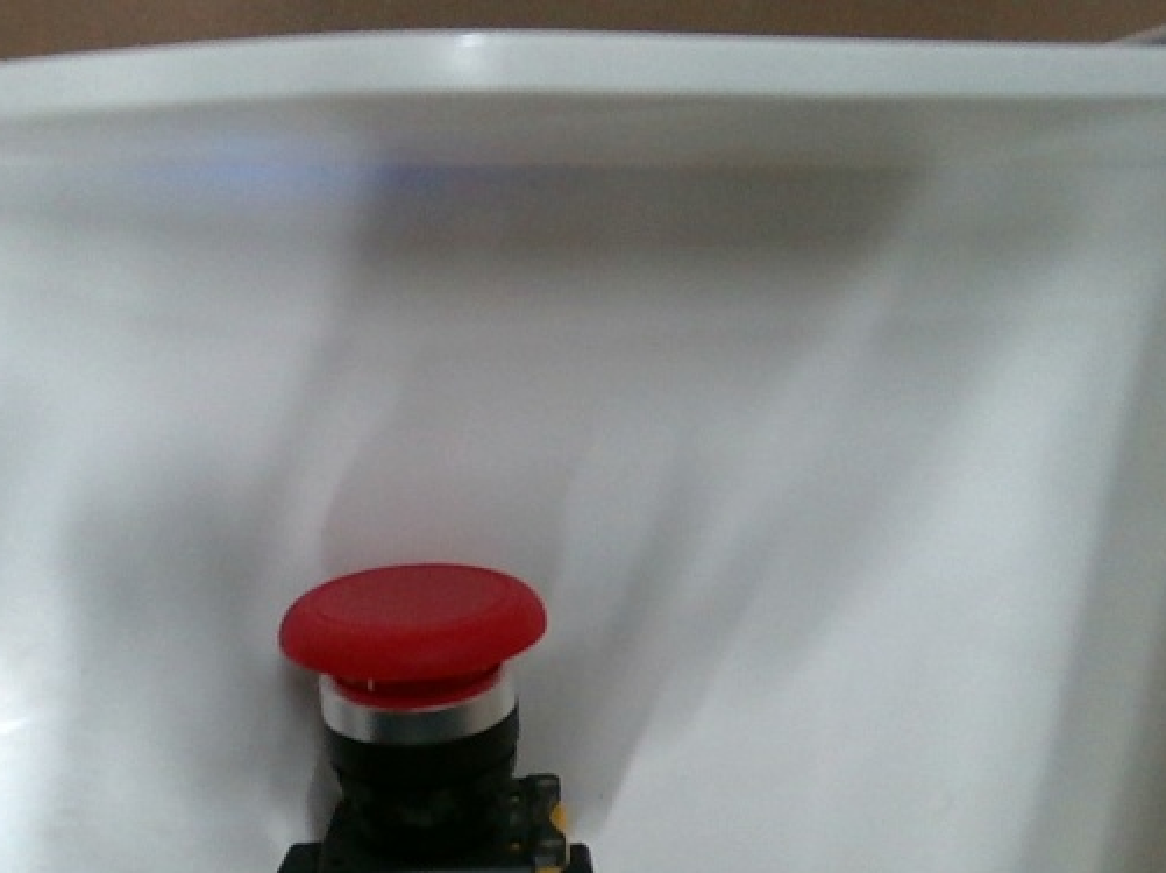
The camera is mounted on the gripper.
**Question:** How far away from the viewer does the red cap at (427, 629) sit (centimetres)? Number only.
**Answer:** 12.5

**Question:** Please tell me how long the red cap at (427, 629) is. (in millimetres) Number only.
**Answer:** 37

